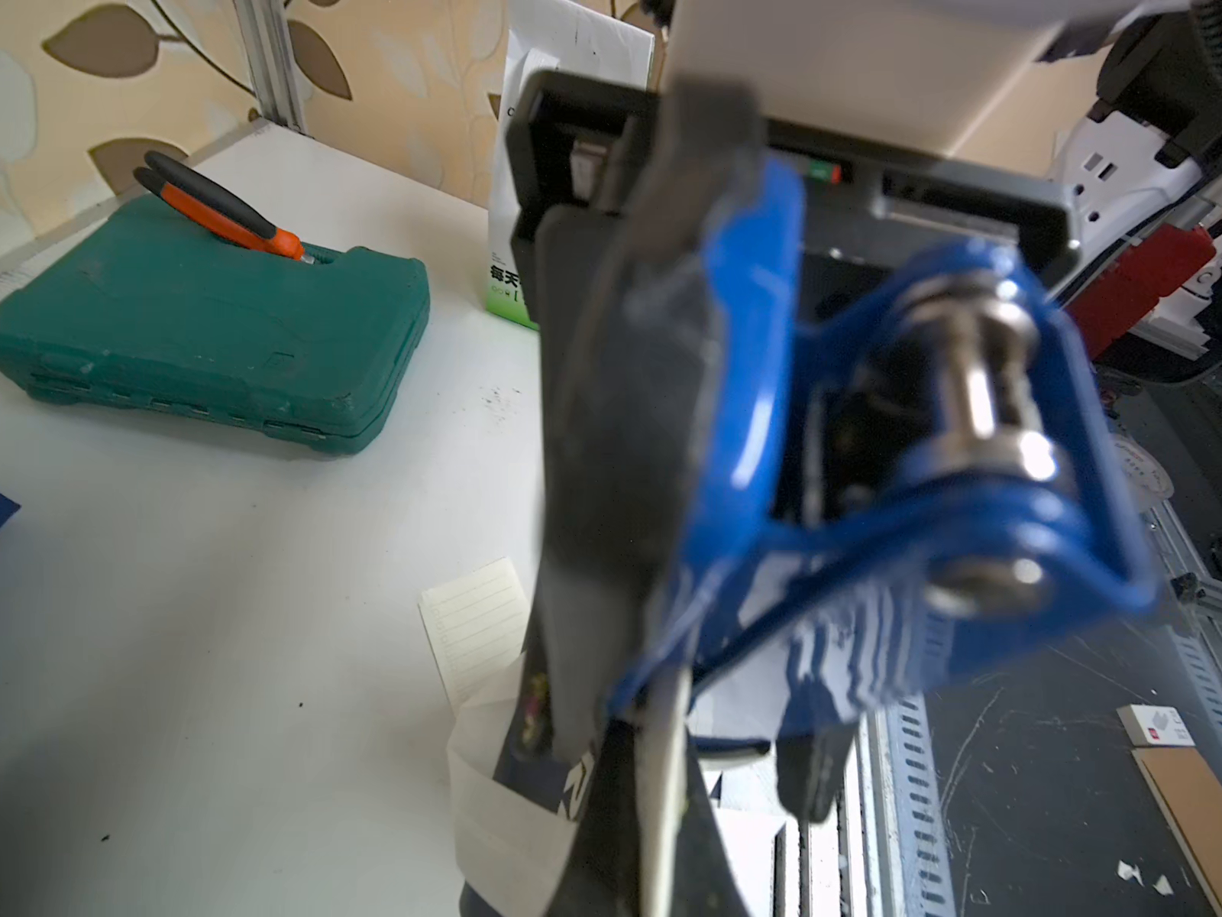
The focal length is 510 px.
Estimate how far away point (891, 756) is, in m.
0.396
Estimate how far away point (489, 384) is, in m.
0.495
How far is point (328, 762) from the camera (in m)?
0.301
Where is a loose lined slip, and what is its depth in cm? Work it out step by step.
Pixel: (473, 627)
Opposite edges: (457, 579), (497, 672)
Size in pixels = √((497 − 457)² + (672 − 579)²) = 101 px
Actual size ≈ 7.0 cm
Depth = focal length × actual size ÷ size in pixels = 510 × 7.0 ÷ 101 = 35.3 cm
